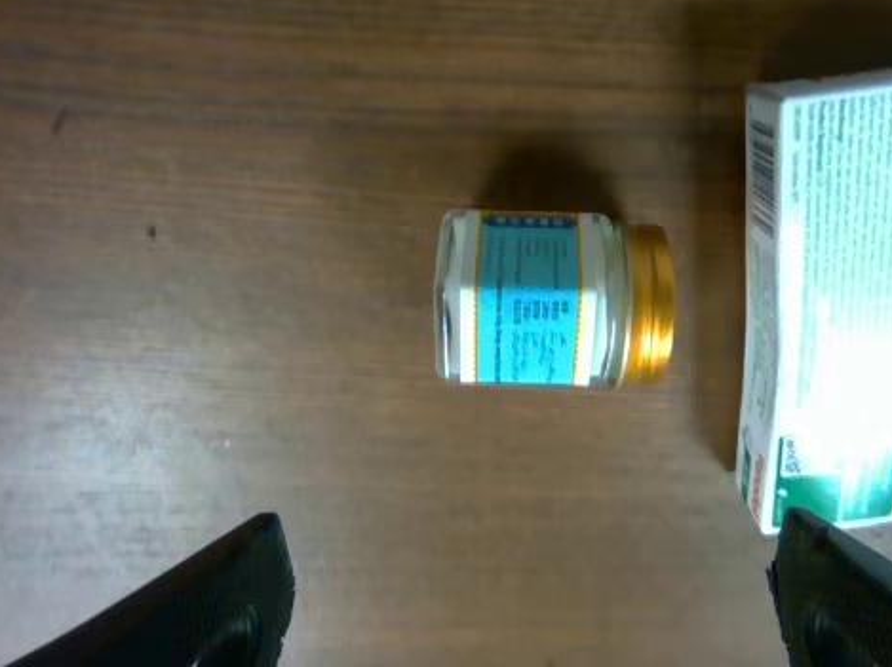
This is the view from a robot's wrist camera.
**Across and up/down, how far is the jar from where the TCP is pointing (mm)?**
right 4 millimeters; up 23 millimeters

**Forward gap along the approach axis between gripper tips and the white-and-green carton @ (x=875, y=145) (mm)?**
approximately 63 millimeters

**Aligning with the white-and-green carton. Lateral correction? Vertical correction (mm)?**
right 72 millimeters; up 49 millimeters

**How far must you still advance to be level with the jar (mm)?**
approximately 48 millimeters

